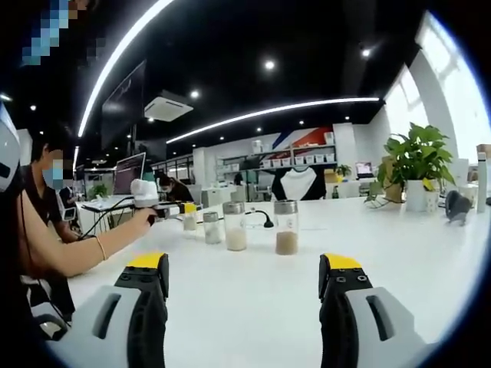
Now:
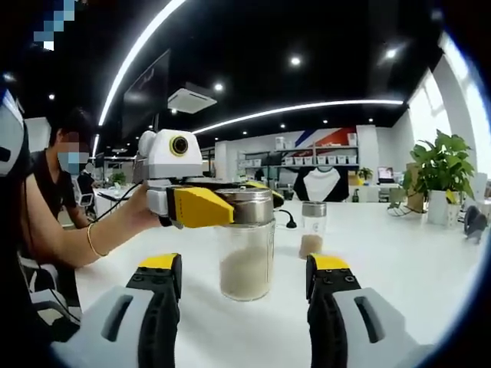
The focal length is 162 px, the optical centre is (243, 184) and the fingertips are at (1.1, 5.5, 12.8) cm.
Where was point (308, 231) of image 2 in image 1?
[282, 229]
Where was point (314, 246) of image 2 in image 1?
[290, 242]
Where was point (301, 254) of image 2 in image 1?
[277, 250]
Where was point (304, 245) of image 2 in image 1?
[280, 242]
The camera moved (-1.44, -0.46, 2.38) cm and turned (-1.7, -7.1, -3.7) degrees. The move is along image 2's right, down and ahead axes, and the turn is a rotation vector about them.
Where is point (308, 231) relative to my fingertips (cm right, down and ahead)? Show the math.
In image 1: (282, 229)
Lens distortion: small
With the camera's turn undone = (282, 229) rotated by (1.7, 7.1, 3.7) degrees = (301, 229)
Disparity in x = 301 - 308 = -7 px, too small to triangulate
Depth by eye ~ 30.7 cm
Right of the camera ~ 13.4 cm
Down from the camera ~ 10.0 cm
Offset = (right, down, depth) - fingertips = (13.4, 10.0, 30.7) - (1.1, 5.5, 12.8) = (12.3, 4.5, 17.9) cm
Would the fingertips close on that exact spot? no
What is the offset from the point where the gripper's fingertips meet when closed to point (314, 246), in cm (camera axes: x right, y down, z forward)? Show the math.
In image 1: (290, 242)
Lens distortion: too large to triangulate
Depth by eye ~ 29.8 cm
Right of the camera ~ 15.0 cm
Down from the camera ~ 13.1 cm
Offset = (right, down, depth) - fingertips = (15.0, 13.1, 29.8) - (1.1, 5.5, 12.8) = (13.9, 7.6, 17.0) cm
Would the fingertips close on that exact spot? no
